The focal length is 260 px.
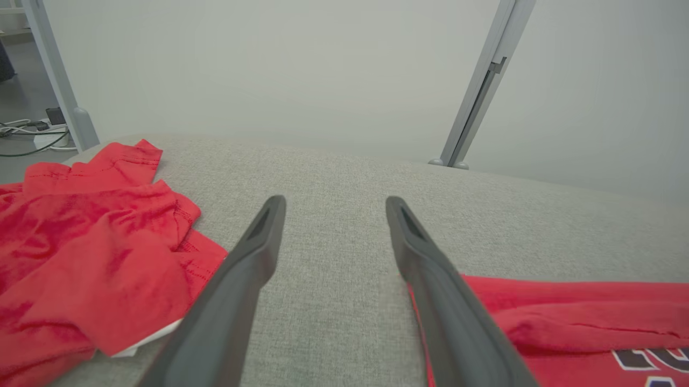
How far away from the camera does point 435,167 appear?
0.387 m

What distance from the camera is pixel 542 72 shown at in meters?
0.552

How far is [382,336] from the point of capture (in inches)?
6.55

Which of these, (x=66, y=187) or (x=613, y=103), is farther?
(x=613, y=103)

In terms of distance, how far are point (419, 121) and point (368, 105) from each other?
0.131m

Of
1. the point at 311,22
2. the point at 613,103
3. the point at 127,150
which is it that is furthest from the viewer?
the point at 613,103

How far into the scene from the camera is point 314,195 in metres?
0.279

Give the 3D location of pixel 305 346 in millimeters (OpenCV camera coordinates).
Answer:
(-22, 96, 156)

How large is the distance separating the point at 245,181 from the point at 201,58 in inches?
18.06

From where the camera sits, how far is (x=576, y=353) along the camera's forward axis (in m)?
0.175

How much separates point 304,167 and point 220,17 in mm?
437

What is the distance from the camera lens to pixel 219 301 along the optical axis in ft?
0.211

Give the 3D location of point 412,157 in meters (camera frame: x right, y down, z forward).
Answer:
(0.183, -0.078, 0.687)

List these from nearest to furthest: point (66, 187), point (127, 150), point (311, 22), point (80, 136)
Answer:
point (66, 187) → point (127, 150) → point (311, 22) → point (80, 136)

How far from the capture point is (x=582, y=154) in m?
0.651

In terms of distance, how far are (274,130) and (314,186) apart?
16.61 inches

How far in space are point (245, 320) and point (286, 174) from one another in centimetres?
25.1

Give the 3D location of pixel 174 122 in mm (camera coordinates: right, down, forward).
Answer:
(-437, -169, 671)

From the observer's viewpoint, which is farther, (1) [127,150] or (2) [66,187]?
(1) [127,150]

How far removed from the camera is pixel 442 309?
0.203 ft

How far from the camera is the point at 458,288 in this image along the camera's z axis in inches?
2.56

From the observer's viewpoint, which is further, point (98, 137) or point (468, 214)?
point (98, 137)

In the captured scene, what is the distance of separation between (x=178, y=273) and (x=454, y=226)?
0.238 meters
